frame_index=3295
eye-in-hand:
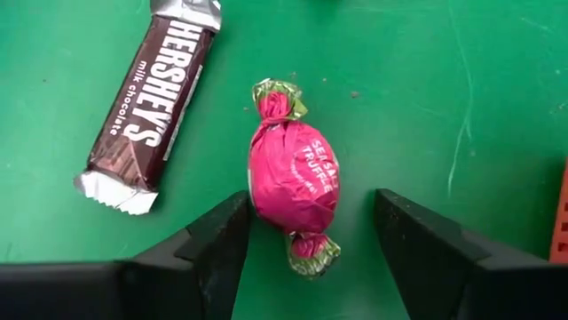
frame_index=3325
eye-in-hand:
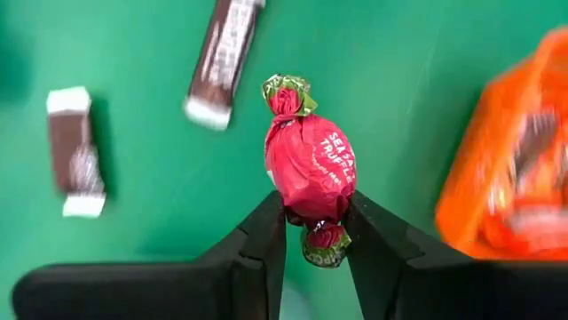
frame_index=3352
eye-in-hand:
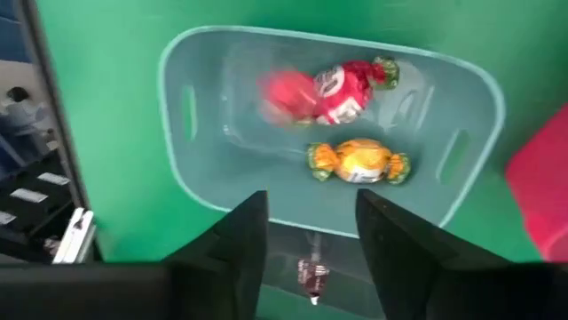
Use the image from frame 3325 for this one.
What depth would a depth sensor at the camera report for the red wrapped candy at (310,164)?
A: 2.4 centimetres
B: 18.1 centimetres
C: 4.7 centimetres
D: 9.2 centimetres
D: 9.2 centimetres
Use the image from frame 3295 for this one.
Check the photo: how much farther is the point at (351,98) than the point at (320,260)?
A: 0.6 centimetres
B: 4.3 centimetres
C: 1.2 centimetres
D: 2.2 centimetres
D: 2.2 centimetres
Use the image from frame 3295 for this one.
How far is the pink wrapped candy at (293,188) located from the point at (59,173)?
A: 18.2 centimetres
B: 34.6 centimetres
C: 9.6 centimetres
C: 9.6 centimetres
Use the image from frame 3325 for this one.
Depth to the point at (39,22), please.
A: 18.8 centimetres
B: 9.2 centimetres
A: 18.8 centimetres
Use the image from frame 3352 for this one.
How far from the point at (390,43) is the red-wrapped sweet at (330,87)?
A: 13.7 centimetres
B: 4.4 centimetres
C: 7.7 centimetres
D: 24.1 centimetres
B: 4.4 centimetres
